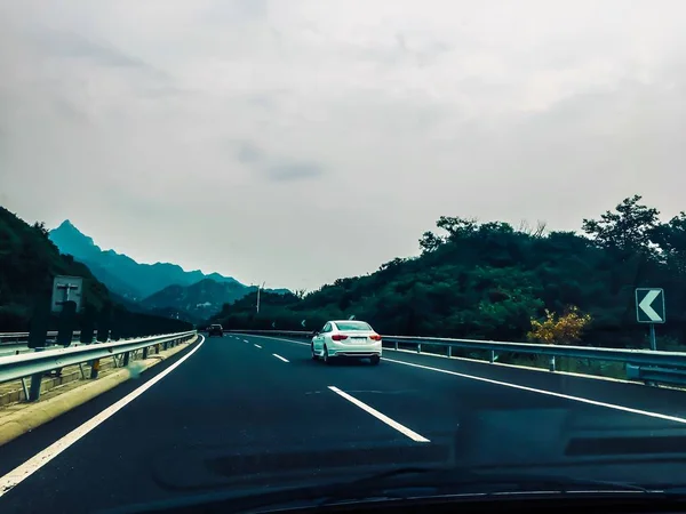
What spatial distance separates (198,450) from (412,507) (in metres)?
3.94

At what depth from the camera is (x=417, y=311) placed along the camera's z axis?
64.8 metres

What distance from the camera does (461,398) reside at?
11.4m

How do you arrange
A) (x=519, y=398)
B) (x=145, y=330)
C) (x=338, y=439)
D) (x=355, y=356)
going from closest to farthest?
(x=338, y=439) → (x=519, y=398) → (x=355, y=356) → (x=145, y=330)

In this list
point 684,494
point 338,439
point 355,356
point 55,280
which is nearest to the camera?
point 684,494

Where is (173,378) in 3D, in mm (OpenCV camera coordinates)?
(-3923, 2814, 15289)

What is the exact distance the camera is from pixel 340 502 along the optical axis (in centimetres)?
346

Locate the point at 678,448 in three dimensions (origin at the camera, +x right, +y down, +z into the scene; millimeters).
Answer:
(3558, 2031, 7016)

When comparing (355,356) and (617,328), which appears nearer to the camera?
(355,356)

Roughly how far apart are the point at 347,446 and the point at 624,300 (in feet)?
186

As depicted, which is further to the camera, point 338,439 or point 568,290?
point 568,290

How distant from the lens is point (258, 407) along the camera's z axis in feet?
33.7

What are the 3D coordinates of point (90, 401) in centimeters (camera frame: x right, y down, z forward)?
(-415, 238, 1089)

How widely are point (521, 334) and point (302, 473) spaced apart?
155 feet

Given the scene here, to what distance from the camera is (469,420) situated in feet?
29.0

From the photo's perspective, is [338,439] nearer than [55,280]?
Yes

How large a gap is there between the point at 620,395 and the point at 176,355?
1844 centimetres

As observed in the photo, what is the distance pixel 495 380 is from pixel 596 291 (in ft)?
163

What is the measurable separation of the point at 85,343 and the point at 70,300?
2.05 meters

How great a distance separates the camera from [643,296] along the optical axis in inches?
566

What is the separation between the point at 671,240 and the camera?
6056cm

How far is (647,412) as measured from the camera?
9617mm

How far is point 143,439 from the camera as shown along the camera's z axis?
7.51 metres
